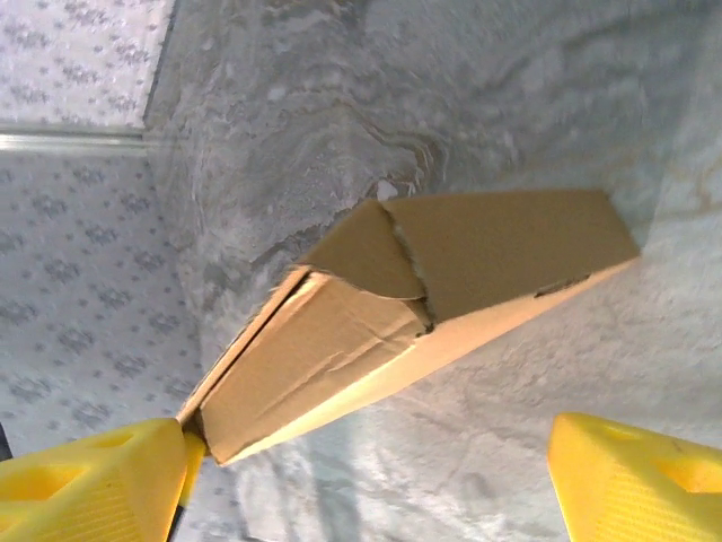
Work out how far the spot at pixel <654, 289> is from the spot at pixel <657, 388>. Measure in meters. Roughly is fine. -> About 0.05 m apart.
Where along the depth axis is the spot at pixel <654, 289>, counting from the camera? Measure in meters. Roughly is fine. -> The depth is 0.20 m.
Along the viewing direction, how far away is the spot at pixel <531, 482>? Measure in meters. Roughly is fine. -> It's about 0.26 m away.
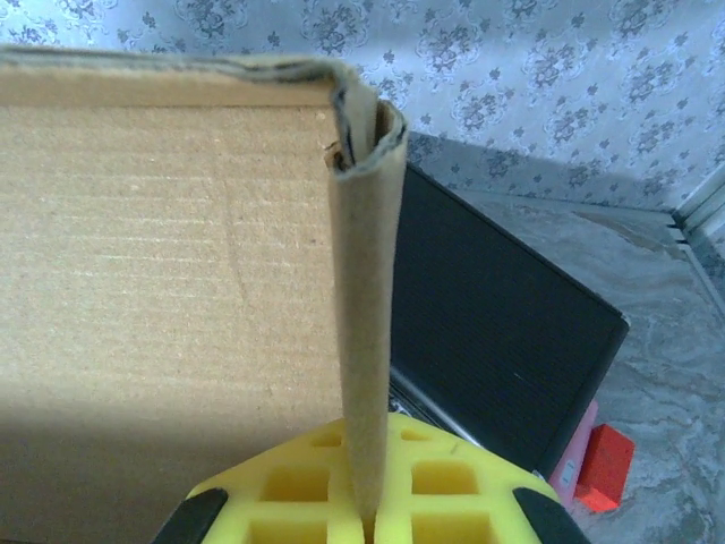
Work out how far the spot at pixel <332, 49> is from the spot at pixel <265, 54>. Measure in meters. Roughly is fine. -> About 0.07 m apart.
Where along the depth axis is the spot at pixel <332, 49>, counting from the camera? Measure in meters. Roughly is fine. -> The depth is 0.44 m.
Along the viewing direction, how far away is the spot at pixel <235, 253>? Measure in meters. Roughly is fine. -> It's about 0.08 m away.
